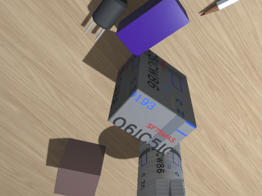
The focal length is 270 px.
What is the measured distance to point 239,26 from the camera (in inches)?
10.84

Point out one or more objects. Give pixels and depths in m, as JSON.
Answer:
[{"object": "charger", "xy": [108, 12], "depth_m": 0.253}, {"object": "box", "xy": [152, 102], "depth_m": 0.227}, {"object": "block", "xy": [151, 24], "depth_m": 0.247}, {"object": "can", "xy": [147, 177], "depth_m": 0.297}]

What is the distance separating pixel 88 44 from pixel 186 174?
0.805 ft

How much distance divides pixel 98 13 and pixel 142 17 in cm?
4.3

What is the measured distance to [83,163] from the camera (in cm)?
35.4

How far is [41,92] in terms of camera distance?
0.34m

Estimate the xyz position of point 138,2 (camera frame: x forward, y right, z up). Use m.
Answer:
(0.269, 0.007, 0.096)

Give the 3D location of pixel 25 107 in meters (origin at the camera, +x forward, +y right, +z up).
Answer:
(0.357, -0.135, -0.012)

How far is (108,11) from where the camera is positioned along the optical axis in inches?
9.92

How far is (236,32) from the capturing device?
11.02 inches

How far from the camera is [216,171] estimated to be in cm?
40.4

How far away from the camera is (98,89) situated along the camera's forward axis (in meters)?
0.33

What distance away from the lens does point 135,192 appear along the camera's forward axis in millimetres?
443
